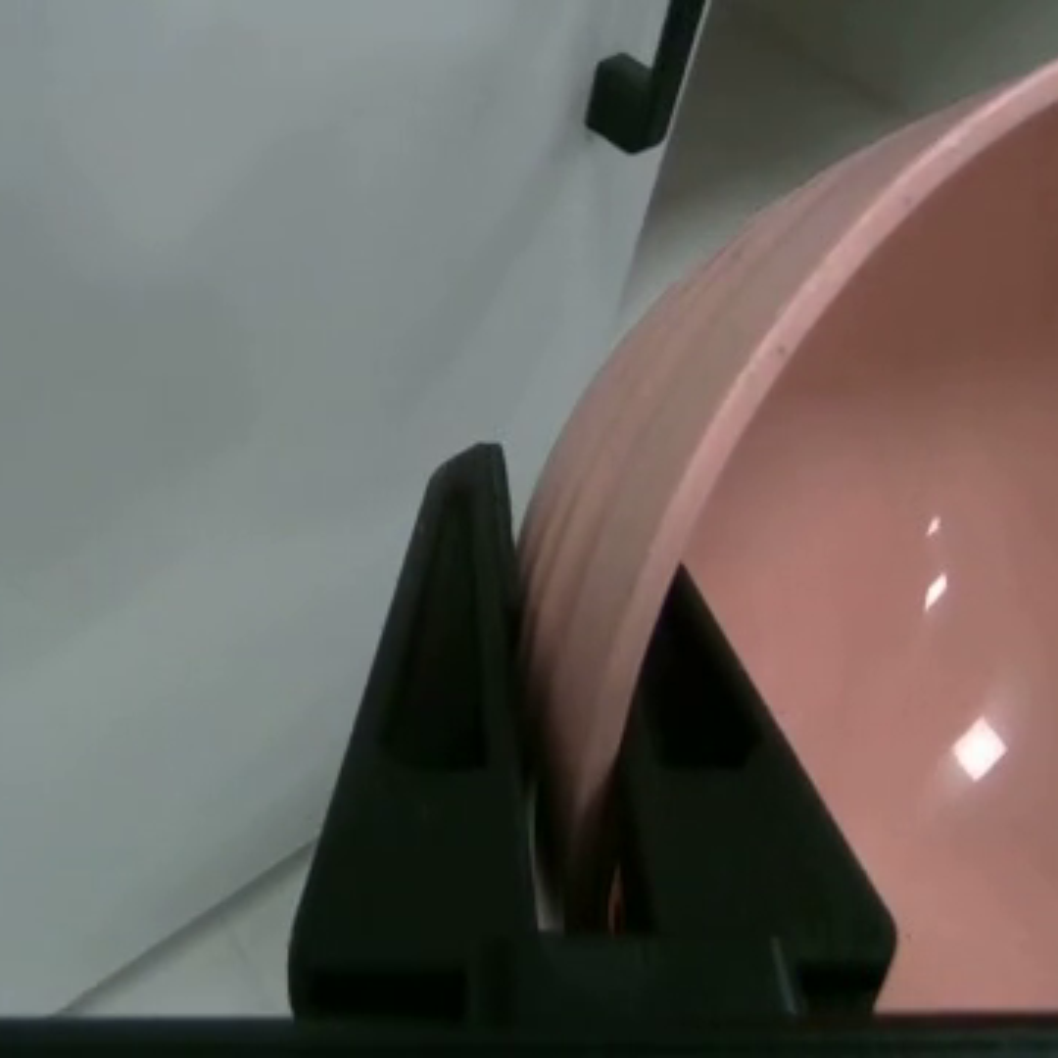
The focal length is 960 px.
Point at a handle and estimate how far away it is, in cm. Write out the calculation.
Position in the image: (633, 92)
Endpoints: (602, 59), (681, 82)
Apparent size = sqrt((681 - 602)**2 + (82 - 59)**2) = 82 px
Real size ~ 2.4 cm
Depth = focal length * real size / apparent size = 960 * 2.4 / 82 = 28.1 cm
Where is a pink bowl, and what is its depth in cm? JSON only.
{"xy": [991, 427], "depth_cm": 15.2}
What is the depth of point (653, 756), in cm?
8.5
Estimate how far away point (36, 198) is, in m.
0.197
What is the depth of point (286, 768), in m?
0.491
